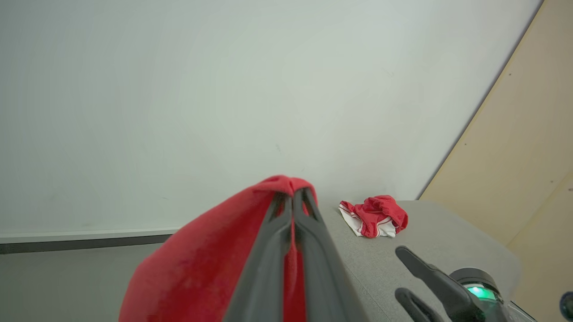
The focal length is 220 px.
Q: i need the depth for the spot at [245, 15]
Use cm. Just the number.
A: 56.9
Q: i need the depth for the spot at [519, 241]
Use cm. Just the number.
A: 120.0
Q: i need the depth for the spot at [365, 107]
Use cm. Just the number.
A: 95.3
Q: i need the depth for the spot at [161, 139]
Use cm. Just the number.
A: 62.4
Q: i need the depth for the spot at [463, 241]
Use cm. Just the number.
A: 78.9
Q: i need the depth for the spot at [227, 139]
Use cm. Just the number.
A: 72.5
